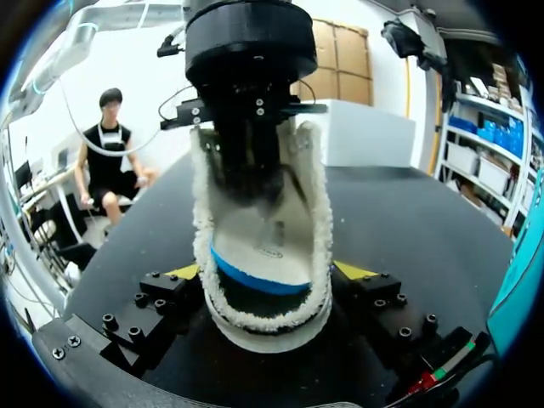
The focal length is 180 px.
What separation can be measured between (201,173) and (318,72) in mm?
1540

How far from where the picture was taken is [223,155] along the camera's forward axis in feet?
0.442

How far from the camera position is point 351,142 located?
34.8 cm

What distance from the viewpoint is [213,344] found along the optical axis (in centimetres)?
7.6

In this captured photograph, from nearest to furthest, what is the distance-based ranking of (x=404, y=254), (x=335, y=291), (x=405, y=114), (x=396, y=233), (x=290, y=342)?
(x=290, y=342) → (x=335, y=291) → (x=404, y=254) → (x=396, y=233) → (x=405, y=114)

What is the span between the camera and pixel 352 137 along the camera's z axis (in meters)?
0.343

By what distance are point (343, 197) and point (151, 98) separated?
174.2cm

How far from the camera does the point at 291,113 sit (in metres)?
0.132

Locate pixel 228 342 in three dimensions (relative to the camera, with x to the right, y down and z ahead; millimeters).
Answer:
(-25, 81, 78)

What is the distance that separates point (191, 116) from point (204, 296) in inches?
4.80

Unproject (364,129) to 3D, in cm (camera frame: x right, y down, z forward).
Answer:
(20.4, -15.8, 33.7)

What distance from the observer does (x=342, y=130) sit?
1.094 ft

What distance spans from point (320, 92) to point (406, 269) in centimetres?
149.8

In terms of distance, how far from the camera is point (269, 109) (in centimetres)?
12.3

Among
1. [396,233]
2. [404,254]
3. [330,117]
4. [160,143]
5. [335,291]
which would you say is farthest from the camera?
[160,143]

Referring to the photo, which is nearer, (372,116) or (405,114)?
(372,116)

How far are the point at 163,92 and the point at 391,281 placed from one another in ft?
5.820

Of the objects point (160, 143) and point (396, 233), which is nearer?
point (396, 233)

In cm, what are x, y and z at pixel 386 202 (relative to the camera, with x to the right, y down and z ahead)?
(16.8, 0.2, 22.6)

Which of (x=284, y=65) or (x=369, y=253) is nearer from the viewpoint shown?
(x=284, y=65)

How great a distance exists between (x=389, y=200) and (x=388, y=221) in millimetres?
65

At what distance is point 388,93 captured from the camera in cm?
123.9

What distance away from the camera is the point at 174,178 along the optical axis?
327 millimetres
